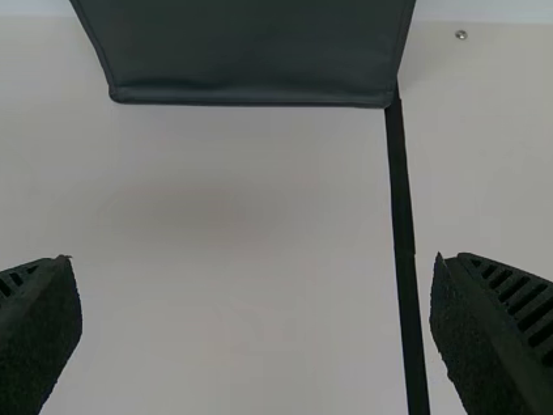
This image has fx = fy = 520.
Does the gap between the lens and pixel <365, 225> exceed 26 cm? Yes.
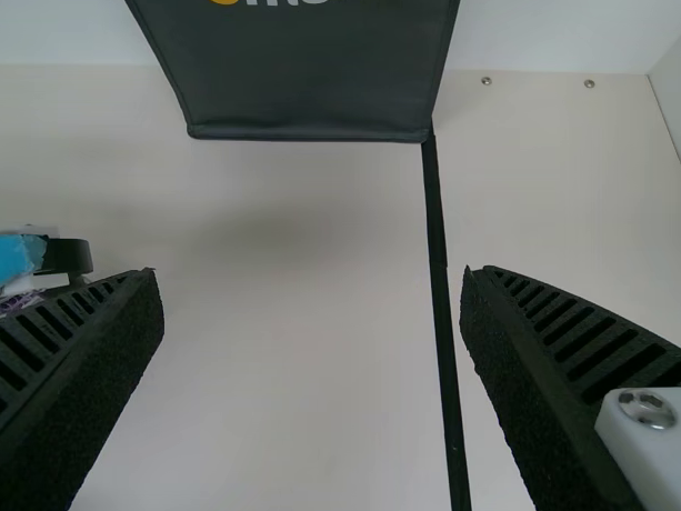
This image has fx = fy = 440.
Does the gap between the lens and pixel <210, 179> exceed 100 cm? No.
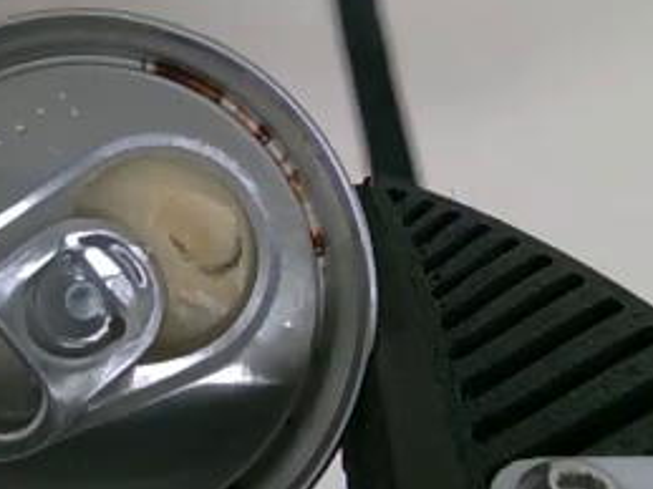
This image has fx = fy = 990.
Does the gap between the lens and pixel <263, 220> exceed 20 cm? No.
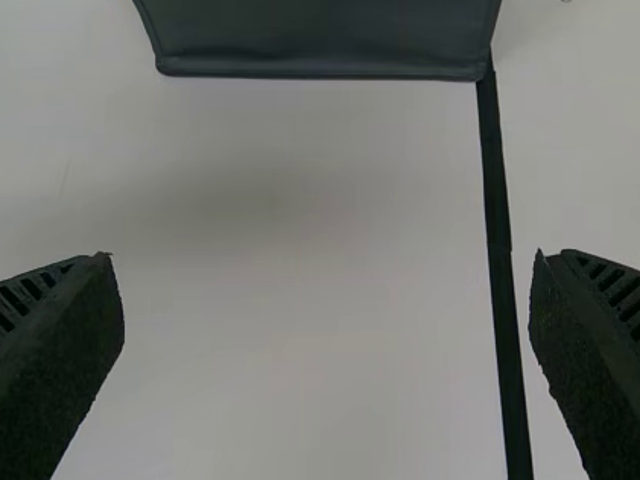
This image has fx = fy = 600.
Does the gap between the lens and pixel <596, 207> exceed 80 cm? No.
